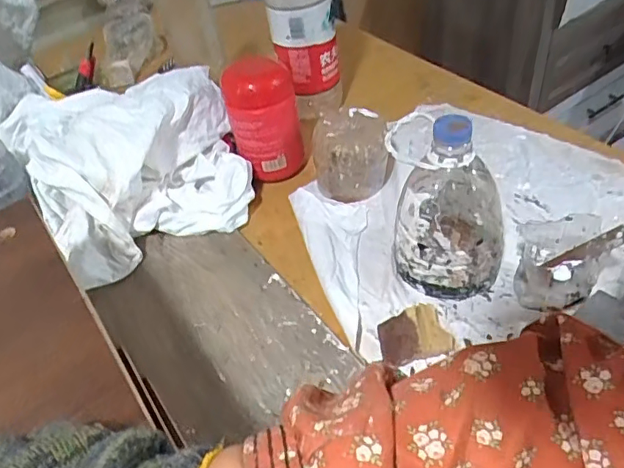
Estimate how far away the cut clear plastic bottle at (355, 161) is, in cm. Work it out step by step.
Edge pixels: (351, 107), (351, 202)
Actual size ≈ 11.7 cm
Size in pixels = 202 - 107 = 95 px
Focal length ≈ 530 px
Distance from the camera = focal length * actual size / size in pixels = 530 * 11.7 / 95 = 65.3 cm
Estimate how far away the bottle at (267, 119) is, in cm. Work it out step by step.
Edge pixels: (249, 55), (278, 181)
Actual size ≈ 16.3 cm
Size in pixels = sqrt((278 - 249)^2 + (181 - 55)^2) = 129 px
Distance from the camera = focal length * actual size / size in pixels = 530 * 16.3 / 129 = 67.0 cm
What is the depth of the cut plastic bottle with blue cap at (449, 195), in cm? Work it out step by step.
Edge pixels: (449, 114), (448, 299)
Actual size ≈ 17.0 cm
Size in pixels = sqrt((449 - 448)^2 + (299 - 114)^2) = 185 px
Distance from the camera = focal length * actual size / size in pixels = 530 * 17.0 / 185 = 48.7 cm
